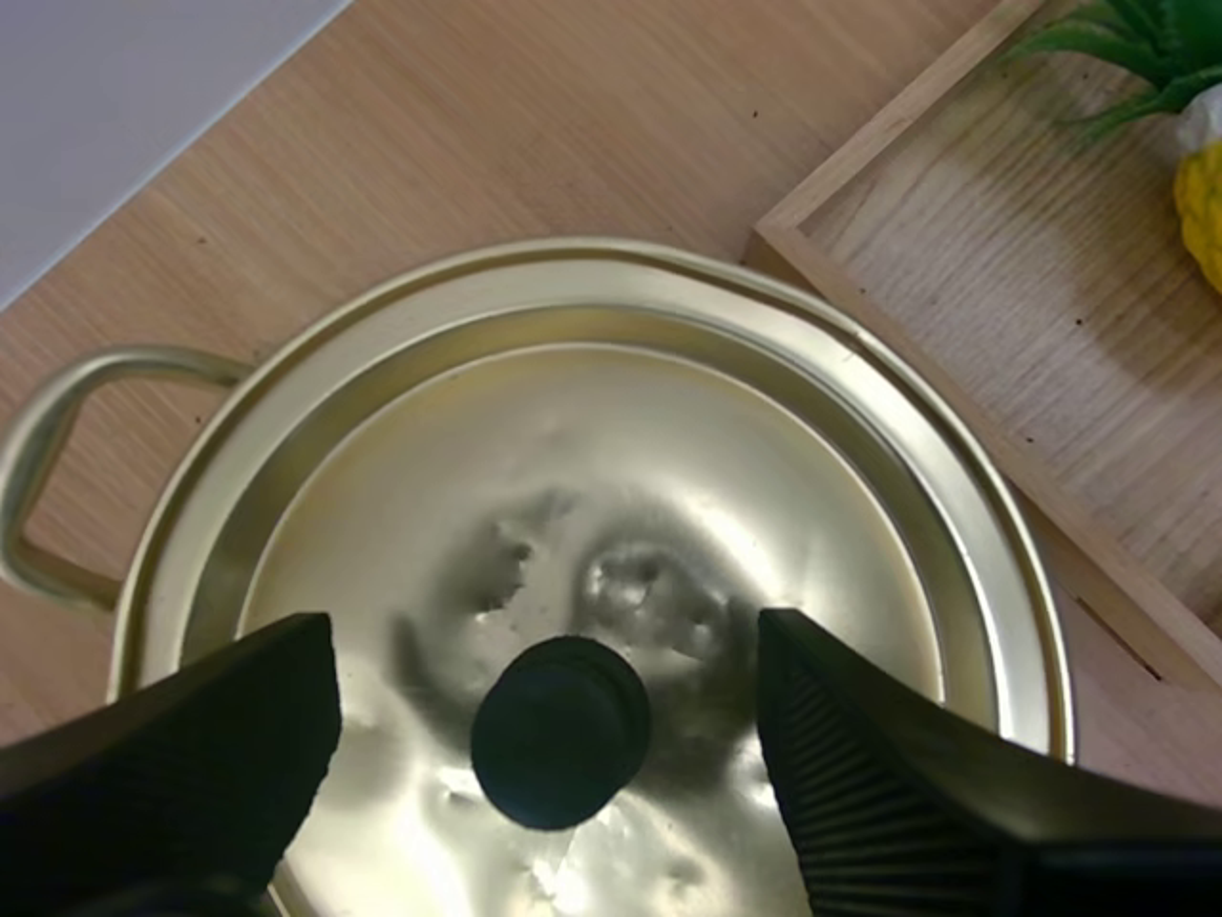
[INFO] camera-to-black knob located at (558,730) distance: 11cm.
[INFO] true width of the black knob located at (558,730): 3cm.
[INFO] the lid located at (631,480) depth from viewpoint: 14cm.
